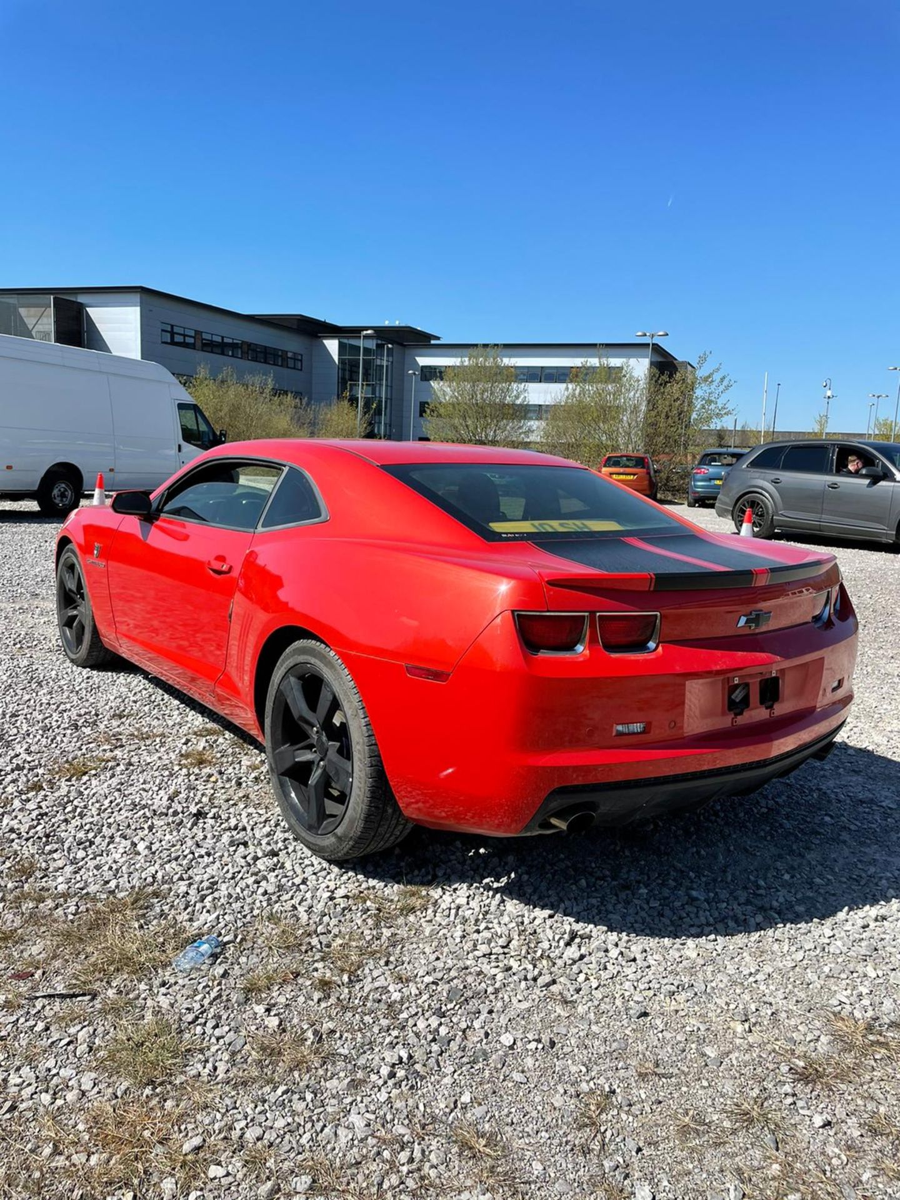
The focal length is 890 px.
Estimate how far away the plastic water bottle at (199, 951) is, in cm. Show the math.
Opposite edges: (177, 970), (217, 937)
True size ~ 15.1 cm
Apparent size = sqrt((217 - 177)**2 + (970 - 937)**2) = 52 px
Depth = focal length * true size / apparent size = 890 * 15.1 / 52 = 258.4 cm
